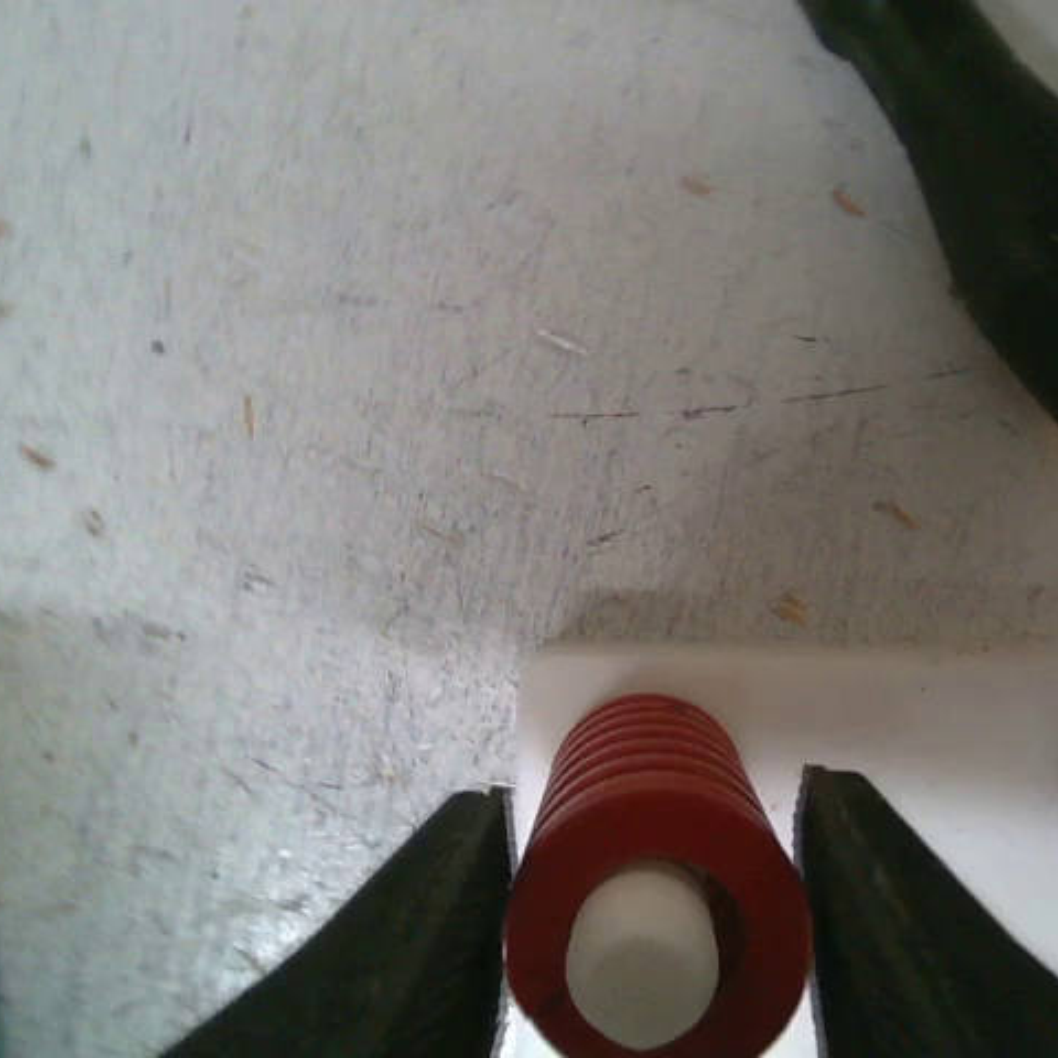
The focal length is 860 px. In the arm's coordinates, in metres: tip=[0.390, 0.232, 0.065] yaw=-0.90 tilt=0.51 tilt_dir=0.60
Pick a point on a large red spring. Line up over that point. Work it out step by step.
Large red spring: at (651, 816)
Going straight down, the gripper lands at: (641, 820)
Error right in the picture ≈ 0.002 m
Error up in the picture ≈ 0.005 m
Picture right, in the arm's axes = (cos(yaw), sin(yaw)) = (cos(-0.90), sin(-0.90)) = (0.622, -0.783)
Picture up, in the arm's axes = (-sin(yaw), cos(yaw)) = (0.783, 0.622)
Move = error right * picture right + error up * picture up = 0.002 * (0.622, -0.783) + 0.005 * (0.783, 0.622) = (0.005, 0.002) m
Target = tip + move = (0.390, 0.232) + (0.005, 0.002) = (0.395, 0.234) m
Distance to move = sqrt(0.005^2 + 0.002^2) = 0.005 m
Lined up before moving (within 0.02 m)? 0.005 < 0.02, so yes
